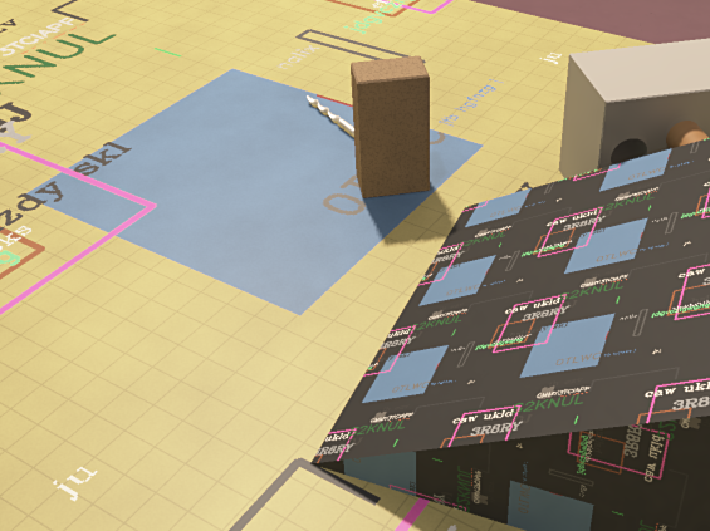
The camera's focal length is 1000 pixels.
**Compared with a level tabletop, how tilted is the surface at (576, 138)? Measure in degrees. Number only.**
90

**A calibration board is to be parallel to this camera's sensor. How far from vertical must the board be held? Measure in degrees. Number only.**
38

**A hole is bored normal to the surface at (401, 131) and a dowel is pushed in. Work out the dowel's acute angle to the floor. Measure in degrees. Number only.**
0

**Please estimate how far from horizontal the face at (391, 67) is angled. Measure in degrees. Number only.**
0

